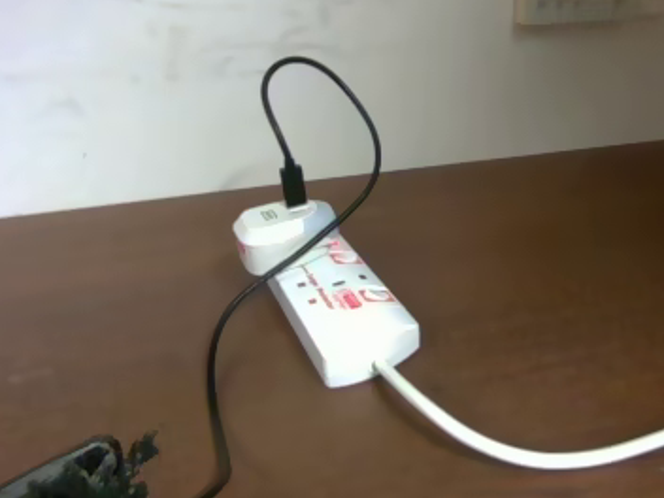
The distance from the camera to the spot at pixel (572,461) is 29.0 centimetres.
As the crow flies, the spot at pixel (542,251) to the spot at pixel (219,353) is 25.4 centimetres.
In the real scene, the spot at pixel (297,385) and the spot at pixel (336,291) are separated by 6.8 centimetres, point to point.
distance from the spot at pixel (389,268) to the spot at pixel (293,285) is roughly 9.1 centimetres
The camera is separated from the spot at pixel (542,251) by 46.9 centimetres.
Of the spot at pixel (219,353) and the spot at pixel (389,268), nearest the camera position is the spot at pixel (219,353).
